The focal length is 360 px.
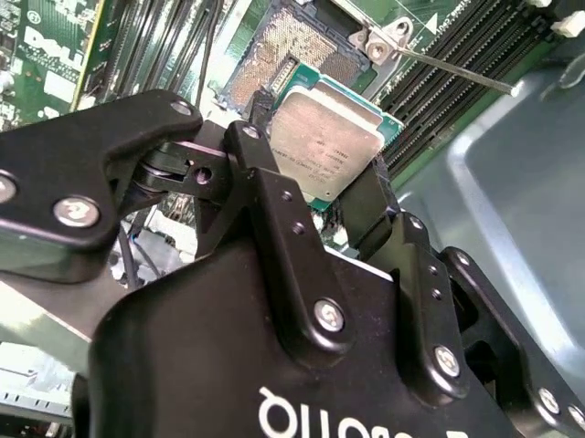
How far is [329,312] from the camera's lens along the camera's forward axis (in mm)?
68

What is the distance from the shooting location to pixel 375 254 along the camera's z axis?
126 mm

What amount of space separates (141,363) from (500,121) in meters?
0.194

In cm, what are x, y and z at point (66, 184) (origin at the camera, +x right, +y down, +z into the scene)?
(-4.1, -0.6, 6.5)

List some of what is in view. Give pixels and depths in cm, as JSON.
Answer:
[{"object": "cpu", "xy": [327, 141], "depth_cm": 14.3}]

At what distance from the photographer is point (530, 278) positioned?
0.438 ft

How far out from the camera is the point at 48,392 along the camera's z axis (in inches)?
9.38

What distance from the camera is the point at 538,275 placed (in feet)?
0.433

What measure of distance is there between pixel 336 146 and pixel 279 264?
0.083m

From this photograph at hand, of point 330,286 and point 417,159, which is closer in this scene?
point 330,286

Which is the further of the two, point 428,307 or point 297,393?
point 428,307

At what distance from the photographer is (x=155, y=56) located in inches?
6.56

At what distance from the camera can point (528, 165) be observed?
157 mm

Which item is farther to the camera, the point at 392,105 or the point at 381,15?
the point at 392,105

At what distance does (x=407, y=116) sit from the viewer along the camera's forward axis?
0.603 ft

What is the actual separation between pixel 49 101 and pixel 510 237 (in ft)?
0.753

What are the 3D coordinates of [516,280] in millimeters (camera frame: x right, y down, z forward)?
(86, 24, 137)
